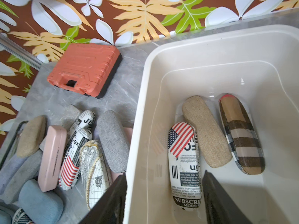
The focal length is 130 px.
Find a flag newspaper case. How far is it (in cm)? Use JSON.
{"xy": [184, 163], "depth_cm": 26.5}
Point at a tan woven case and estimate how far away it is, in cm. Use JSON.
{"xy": [204, 130], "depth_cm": 28.6}
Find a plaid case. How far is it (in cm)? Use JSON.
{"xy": [240, 133], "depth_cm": 24.9}
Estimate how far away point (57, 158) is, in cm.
35.5
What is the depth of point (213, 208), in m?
0.083
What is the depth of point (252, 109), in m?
0.300
